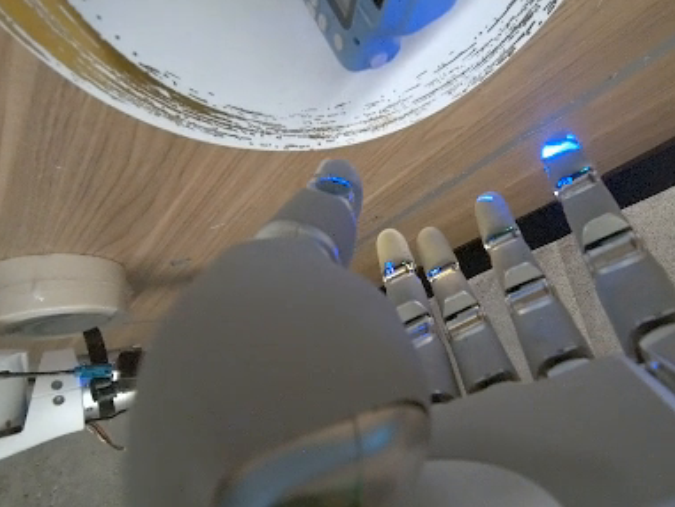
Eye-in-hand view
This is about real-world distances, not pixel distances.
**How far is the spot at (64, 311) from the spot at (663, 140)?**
About 0.673 meters

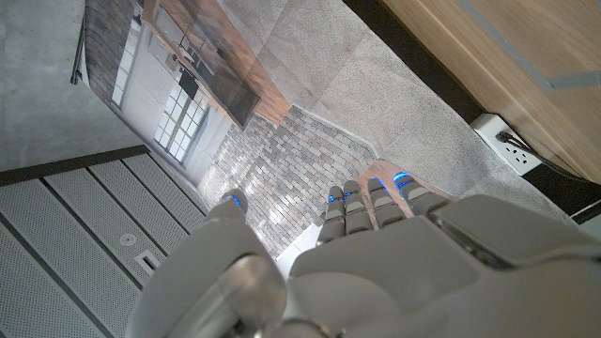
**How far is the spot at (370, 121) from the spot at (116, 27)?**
About 0.939 meters

